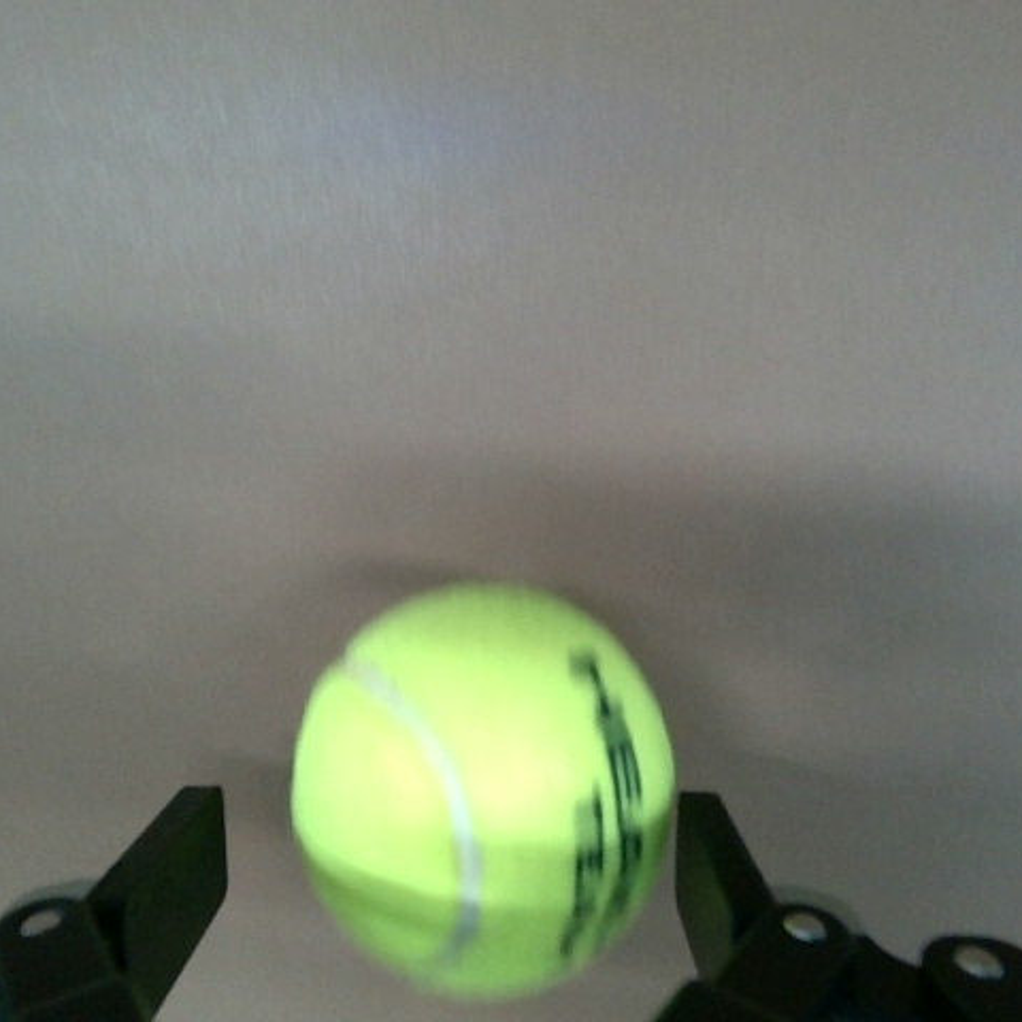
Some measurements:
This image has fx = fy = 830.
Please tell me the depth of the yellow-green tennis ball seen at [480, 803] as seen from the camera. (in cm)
12.1 cm

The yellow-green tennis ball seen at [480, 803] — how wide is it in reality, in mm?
64 mm

